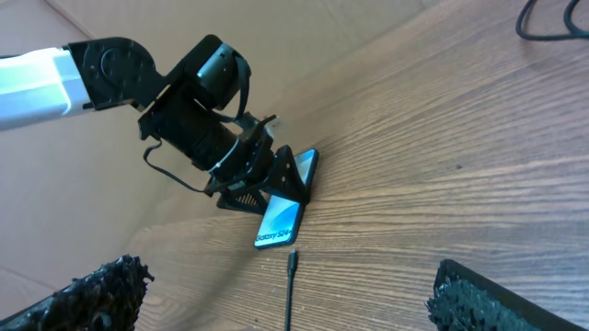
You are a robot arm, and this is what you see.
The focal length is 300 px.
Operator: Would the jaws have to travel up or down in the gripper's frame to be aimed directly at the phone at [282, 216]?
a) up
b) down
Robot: b
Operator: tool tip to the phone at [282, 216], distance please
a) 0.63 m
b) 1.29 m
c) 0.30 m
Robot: c
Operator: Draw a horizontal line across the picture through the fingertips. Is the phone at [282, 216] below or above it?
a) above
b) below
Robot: a
